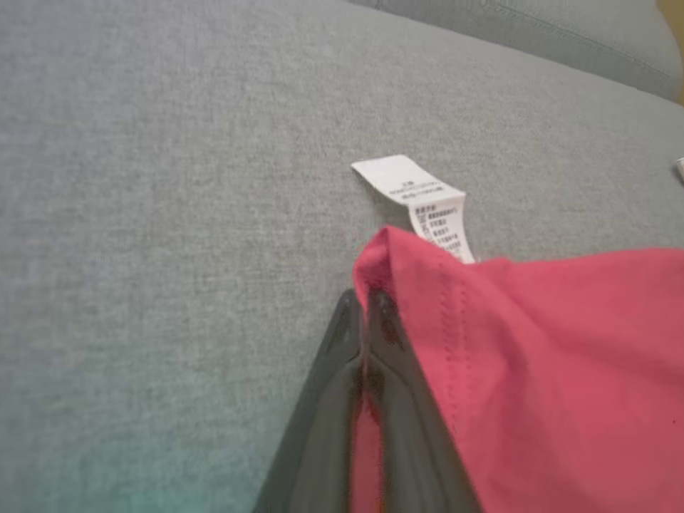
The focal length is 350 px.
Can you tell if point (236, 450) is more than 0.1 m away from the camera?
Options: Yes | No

No

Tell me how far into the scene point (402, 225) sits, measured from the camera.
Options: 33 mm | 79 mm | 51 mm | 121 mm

121 mm

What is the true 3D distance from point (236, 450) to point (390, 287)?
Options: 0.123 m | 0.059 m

0.059 m

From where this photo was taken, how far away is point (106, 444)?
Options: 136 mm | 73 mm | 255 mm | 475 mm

73 mm

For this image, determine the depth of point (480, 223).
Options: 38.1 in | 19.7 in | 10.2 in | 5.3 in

5.3 in

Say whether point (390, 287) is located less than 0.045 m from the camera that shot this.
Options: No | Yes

No

